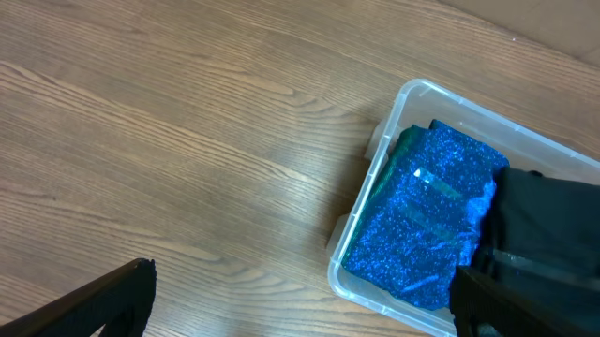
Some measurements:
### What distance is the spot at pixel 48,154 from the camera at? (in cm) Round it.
45 centimeters.

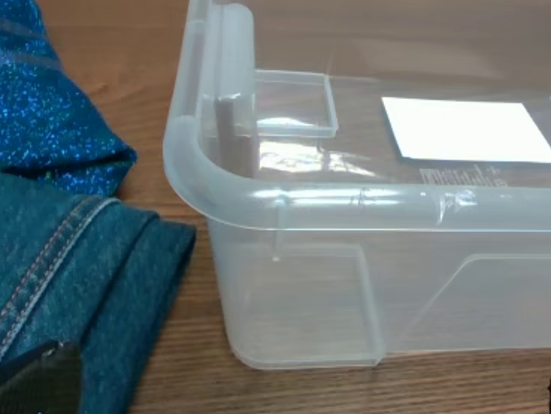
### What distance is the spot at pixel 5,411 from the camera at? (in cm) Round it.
8 centimeters.

